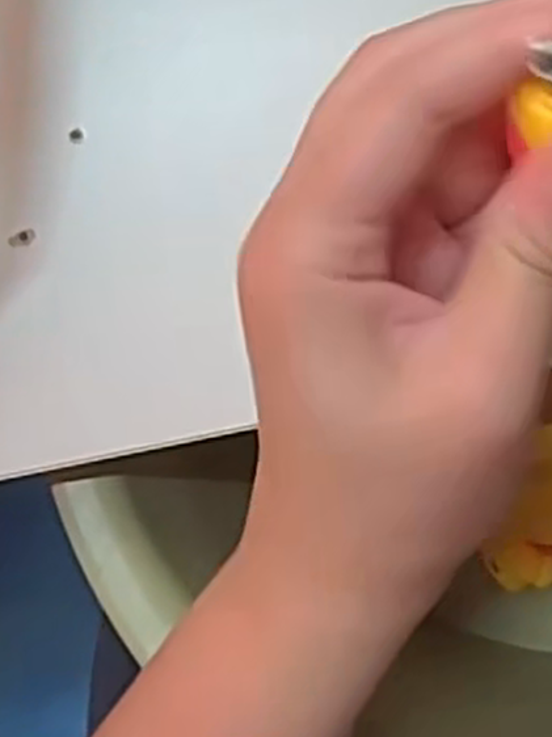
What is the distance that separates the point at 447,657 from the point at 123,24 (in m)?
0.27

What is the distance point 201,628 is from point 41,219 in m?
0.11

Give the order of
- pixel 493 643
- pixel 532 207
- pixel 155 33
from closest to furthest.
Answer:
pixel 532 207
pixel 155 33
pixel 493 643

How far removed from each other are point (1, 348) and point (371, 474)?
4.93 inches

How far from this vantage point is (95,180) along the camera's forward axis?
283mm

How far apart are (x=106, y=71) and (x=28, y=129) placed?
0.03m

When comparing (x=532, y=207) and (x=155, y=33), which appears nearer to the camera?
(x=532, y=207)

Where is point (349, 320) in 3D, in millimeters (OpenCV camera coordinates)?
(14, -9, 206)

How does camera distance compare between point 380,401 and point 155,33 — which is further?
point 155,33

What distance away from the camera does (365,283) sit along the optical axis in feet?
0.68

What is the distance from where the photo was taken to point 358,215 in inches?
7.97

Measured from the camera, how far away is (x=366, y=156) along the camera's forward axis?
19.9 centimetres

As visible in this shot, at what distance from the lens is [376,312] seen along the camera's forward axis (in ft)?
0.68

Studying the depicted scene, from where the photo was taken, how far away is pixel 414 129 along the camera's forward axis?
19.7cm

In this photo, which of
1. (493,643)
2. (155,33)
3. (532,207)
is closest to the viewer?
(532,207)

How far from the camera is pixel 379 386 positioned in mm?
205

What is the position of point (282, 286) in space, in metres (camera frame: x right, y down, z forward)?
(0.001, -0.016, 0.209)

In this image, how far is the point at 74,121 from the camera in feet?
0.92

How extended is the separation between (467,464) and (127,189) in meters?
0.13

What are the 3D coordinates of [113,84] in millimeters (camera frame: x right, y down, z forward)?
(-43, -75, 278)

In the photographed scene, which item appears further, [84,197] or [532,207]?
[84,197]

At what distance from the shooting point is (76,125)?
27.9 centimetres
